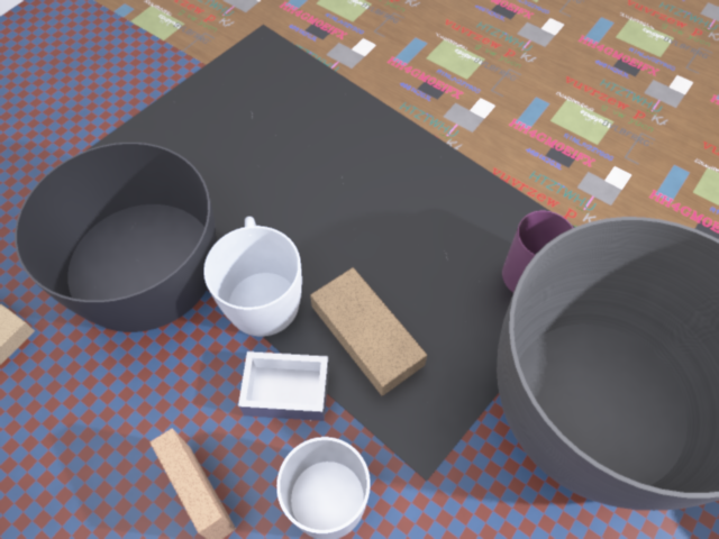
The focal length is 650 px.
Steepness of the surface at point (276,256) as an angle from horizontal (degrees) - 84 degrees
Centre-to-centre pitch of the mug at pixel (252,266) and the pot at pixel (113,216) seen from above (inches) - 6.2 inches
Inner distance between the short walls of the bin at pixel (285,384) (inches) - 2.9 inches
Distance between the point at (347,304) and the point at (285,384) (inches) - 4.3 inches
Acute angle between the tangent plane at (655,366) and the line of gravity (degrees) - 90 degrees
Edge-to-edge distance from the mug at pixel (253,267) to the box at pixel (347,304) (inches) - 0.4 inches
